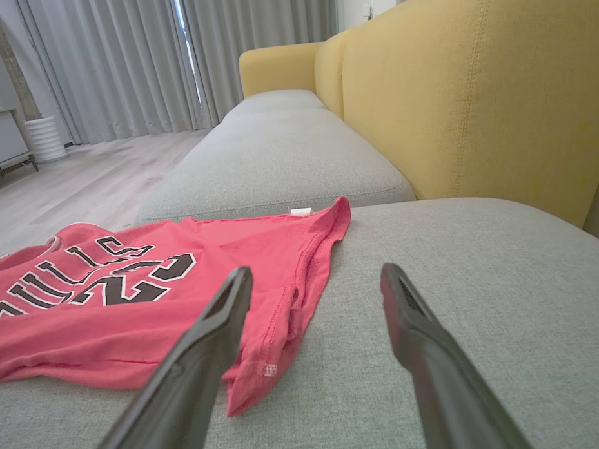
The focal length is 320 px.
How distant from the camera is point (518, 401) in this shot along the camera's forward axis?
16.4 centimetres

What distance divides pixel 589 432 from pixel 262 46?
3.657 m

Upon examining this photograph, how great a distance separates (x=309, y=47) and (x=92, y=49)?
7.255 ft

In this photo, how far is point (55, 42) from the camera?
3.165 m

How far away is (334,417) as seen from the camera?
16.8 centimetres

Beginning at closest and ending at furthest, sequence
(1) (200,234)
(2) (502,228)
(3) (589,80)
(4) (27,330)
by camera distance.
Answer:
(4) (27,330) < (2) (502,228) < (1) (200,234) < (3) (589,80)

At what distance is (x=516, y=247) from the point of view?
305 mm

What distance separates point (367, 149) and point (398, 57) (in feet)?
0.677

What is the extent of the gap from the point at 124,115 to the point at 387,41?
3.439 metres

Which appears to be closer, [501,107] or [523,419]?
[523,419]

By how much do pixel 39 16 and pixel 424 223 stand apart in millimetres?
4207

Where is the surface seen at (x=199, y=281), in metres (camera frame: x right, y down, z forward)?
(-0.088, 0.051, 0.281)

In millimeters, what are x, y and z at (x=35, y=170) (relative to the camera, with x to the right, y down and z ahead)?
(-2169, -443, 2675)

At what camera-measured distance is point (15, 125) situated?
2.446 metres

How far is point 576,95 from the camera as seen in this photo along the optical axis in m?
0.473

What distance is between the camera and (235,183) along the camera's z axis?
0.634m

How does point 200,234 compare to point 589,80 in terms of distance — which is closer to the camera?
point 200,234

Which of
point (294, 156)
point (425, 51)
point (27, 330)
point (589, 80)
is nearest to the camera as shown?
point (27, 330)

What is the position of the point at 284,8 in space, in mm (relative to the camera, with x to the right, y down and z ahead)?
(-143, -2034, 3141)

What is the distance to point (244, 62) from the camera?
2.599 m

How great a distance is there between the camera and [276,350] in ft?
0.584

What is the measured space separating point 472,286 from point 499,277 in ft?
0.097

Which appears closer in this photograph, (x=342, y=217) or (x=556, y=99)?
(x=342, y=217)
